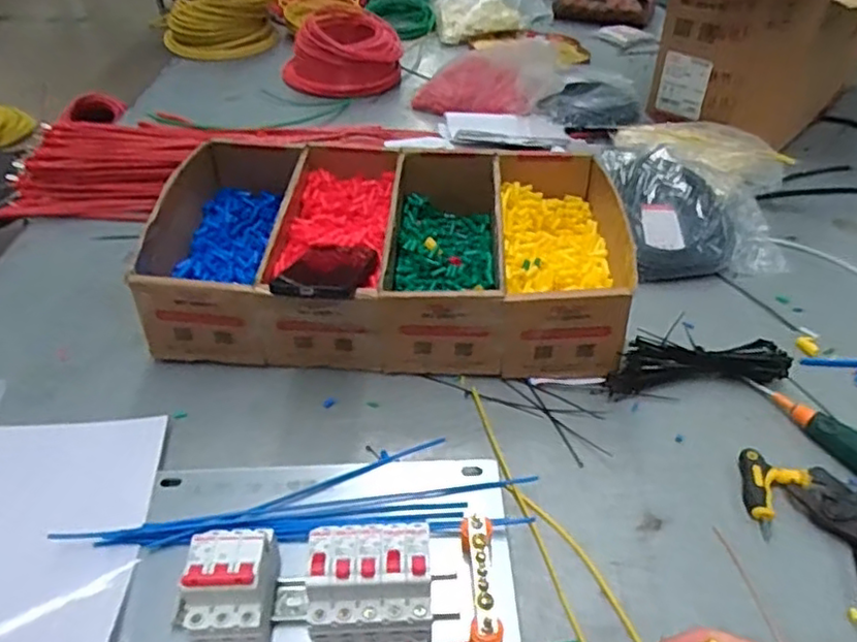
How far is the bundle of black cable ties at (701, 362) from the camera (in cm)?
71.6
